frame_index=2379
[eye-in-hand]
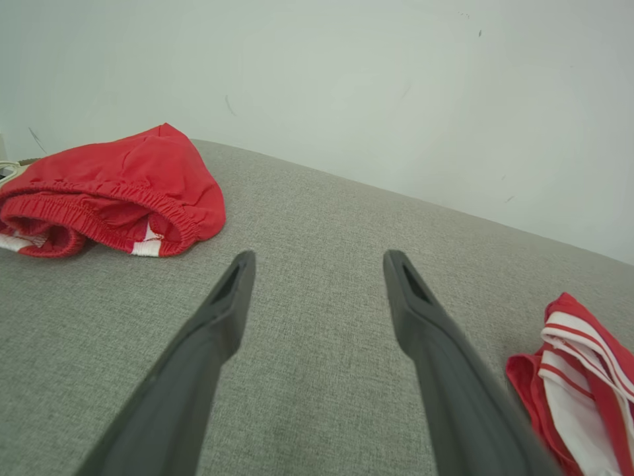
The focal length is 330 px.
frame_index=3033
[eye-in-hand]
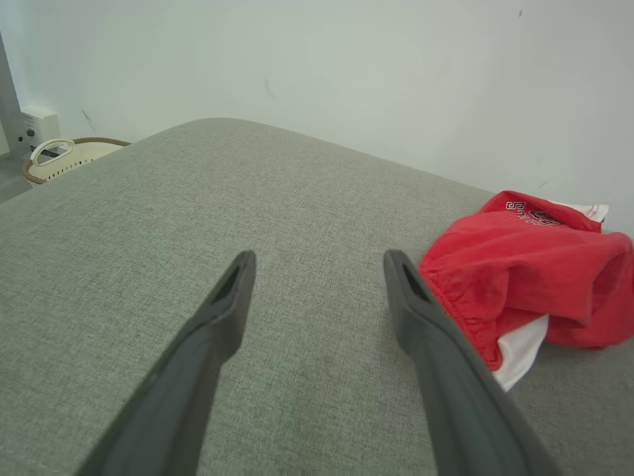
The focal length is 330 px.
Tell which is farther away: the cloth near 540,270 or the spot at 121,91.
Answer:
The spot at 121,91.
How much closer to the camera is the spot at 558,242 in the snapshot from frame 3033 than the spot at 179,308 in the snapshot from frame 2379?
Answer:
3.1 centimeters.
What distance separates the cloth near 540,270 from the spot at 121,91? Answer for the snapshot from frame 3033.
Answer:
80.1 centimeters.
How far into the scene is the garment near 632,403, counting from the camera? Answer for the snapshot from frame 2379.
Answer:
16.8 centimeters.
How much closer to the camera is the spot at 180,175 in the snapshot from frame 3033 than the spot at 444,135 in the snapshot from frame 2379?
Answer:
25.0 centimeters.
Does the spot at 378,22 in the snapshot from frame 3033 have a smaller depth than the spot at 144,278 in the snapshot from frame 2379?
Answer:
No.
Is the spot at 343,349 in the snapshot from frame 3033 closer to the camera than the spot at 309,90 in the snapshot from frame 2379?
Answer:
Yes.
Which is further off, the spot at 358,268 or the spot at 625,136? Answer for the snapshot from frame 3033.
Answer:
The spot at 625,136.
